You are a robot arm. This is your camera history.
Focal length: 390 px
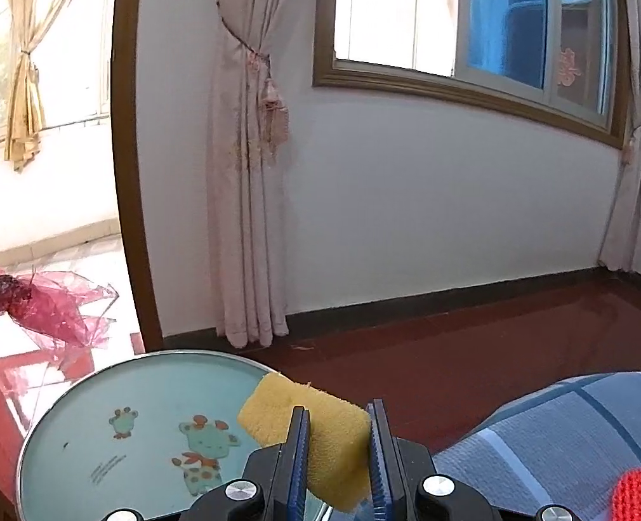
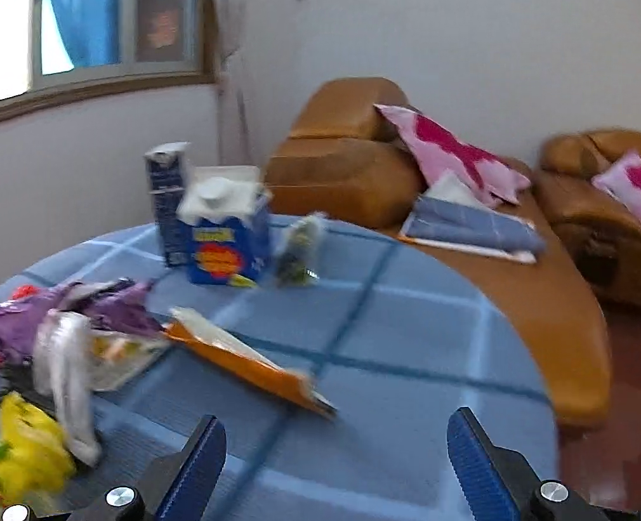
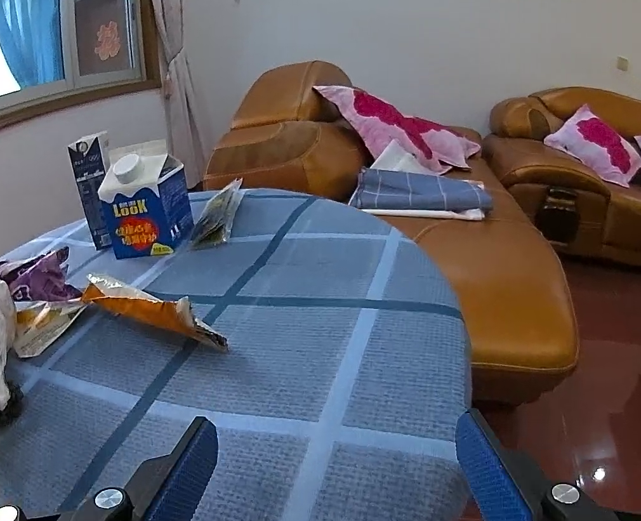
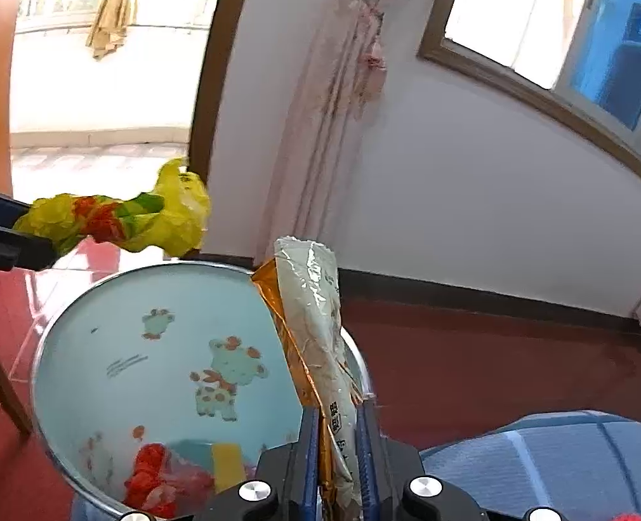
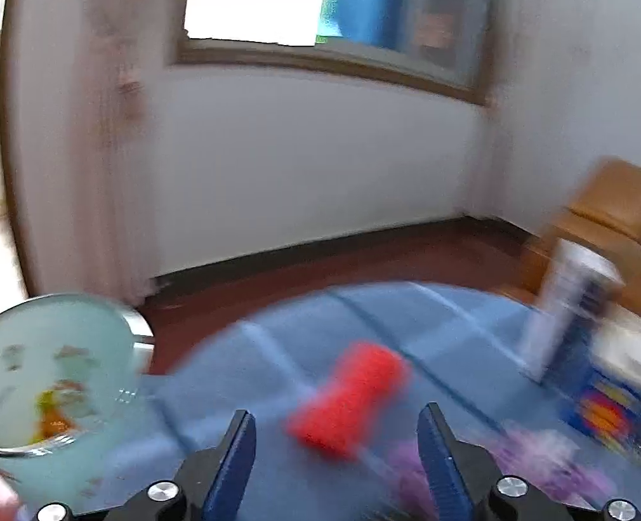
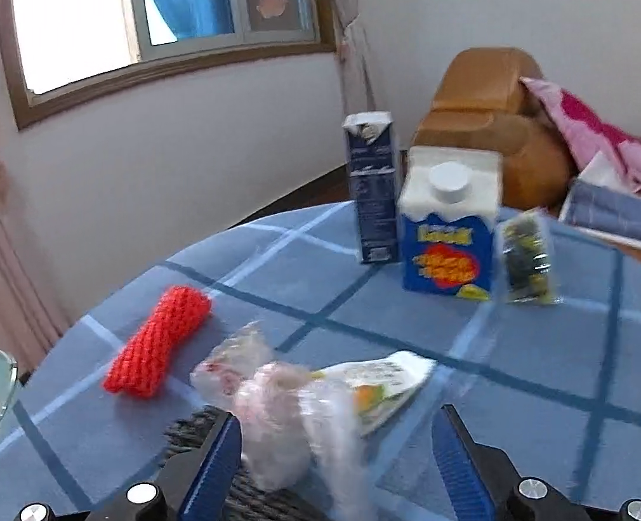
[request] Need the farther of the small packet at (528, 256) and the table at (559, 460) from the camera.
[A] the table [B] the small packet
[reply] B
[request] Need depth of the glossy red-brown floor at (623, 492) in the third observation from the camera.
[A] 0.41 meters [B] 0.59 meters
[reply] B
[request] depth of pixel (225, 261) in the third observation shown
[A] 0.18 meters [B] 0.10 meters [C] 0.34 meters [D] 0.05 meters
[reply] C
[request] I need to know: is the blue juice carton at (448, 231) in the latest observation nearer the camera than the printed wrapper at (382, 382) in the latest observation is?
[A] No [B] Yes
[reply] A
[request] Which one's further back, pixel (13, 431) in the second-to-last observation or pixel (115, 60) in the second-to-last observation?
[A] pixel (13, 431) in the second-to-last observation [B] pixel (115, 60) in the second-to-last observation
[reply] B
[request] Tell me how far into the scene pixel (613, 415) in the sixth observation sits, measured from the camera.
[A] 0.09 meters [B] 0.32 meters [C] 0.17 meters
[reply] C
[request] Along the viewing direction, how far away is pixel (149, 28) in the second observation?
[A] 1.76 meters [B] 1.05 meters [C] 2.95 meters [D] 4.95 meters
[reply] A
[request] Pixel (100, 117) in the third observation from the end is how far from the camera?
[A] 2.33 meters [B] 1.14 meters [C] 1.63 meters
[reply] A
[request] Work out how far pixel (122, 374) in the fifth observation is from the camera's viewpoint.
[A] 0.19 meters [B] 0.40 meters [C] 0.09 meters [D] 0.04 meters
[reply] B
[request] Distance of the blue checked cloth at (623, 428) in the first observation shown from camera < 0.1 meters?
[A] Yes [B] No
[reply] B
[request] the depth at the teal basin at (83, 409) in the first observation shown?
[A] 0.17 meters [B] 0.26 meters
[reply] B
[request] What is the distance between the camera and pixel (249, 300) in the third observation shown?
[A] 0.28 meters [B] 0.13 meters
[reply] A
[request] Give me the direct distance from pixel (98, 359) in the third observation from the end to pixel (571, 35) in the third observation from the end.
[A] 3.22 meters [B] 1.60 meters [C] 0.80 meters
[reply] B
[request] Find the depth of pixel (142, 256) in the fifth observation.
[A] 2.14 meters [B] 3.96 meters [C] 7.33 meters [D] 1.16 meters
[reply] D
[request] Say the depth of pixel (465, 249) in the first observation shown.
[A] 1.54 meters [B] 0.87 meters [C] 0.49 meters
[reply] A
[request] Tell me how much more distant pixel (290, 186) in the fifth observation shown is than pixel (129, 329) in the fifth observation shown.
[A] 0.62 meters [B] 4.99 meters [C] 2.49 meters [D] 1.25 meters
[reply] D
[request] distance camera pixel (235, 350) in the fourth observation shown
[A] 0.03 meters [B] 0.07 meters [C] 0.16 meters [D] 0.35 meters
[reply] D
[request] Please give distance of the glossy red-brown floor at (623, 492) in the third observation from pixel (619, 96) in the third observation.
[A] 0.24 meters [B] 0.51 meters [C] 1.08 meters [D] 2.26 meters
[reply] D
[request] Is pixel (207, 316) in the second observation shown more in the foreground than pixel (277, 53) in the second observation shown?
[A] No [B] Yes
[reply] B
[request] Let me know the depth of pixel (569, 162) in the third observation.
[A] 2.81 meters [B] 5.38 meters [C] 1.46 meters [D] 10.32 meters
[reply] C
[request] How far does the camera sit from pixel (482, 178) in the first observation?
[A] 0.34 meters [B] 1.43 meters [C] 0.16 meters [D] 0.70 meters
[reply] B
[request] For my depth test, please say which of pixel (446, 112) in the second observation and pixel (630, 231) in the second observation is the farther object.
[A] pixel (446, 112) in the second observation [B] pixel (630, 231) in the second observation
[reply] A
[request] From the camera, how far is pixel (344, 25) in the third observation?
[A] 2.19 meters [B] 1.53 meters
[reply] A
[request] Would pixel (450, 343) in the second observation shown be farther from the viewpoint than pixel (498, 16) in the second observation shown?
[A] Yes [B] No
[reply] B
